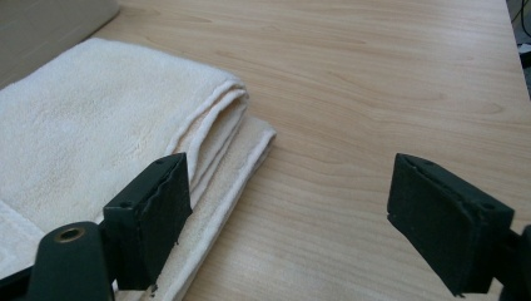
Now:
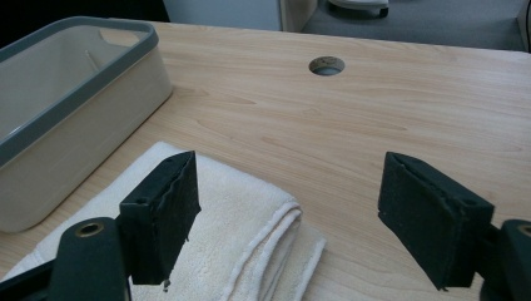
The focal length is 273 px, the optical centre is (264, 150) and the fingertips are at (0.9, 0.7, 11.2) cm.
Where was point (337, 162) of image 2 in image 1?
[294, 71]
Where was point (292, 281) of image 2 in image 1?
[236, 163]
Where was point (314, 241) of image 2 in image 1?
[262, 130]
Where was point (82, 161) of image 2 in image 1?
[4, 66]
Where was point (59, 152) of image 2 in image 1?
out of view
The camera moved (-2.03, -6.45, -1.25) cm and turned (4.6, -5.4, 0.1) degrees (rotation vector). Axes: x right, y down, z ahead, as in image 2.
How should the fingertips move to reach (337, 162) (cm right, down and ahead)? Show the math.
In image 1: (294, 71)
Lens distortion: small
Without the rotation = (294, 71) rotated by (-4.6, 5.4, -0.1) degrees = (319, 93)
Disparity in y = 93 - 162 = -69 px
Pixels from centre = 93 - 150 = -57 px
Depth = (focal length * move down - pixels from centre * move ahead) / disparity = (273 * (-6.45) - (-57) * (-1.25)) / (-69) = (-1760.85 - 71.25) / (-69) = -1832.1 / (-69) = 26.6 cm
Right of the camera = (x - centre x) * depth / focal length = (337 - 264) * 26.6 / 273 = 7.1 cm
Down from the camera = (y - centre y) * depth / focal length = (162 - 150) * 26.6 / 273 = 1.2 cm
From the fingertips = (right, down, depth) - fingertips = (7.1, 1.2, 26.6) - (0.9, 0.7, 11.2) = (6.2, 0.5, 15.4) cm
Between the fingers? no
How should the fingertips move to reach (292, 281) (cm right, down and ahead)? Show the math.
In image 1: (236, 163)
Lens distortion: small
Without the rotation = (236, 163) rotated by (-4.6, 5.4, -0.1) degrees = (262, 185)
Disparity in y = 185 - 281 = -96 px
Pixels from centre = 185 - 150 = 35 px
Depth = (focal length * move down - pixels from centre * move ahead) / disparity = (273 * (-6.45) - 35 * (-1.25)) / (-96) = (-1760.85 - (-43.75)) / (-96) = -1717.1 / (-96) = 17.9 cm
Right of the camera = (x - centre x) * depth / focal length = (292 - 264) * 17.9 / 273 = 1.8 cm
Down from the camera = (y - centre y) * depth / focal length = (281 - 150) * 17.9 / 273 = 8.6 cm
From the fingertips = (right, down, depth) - fingertips = (1.8, 8.6, 17.9) - (0.9, 0.7, 11.2) = (0.9, 7.9, 6.7) cm
Between the fingers? no
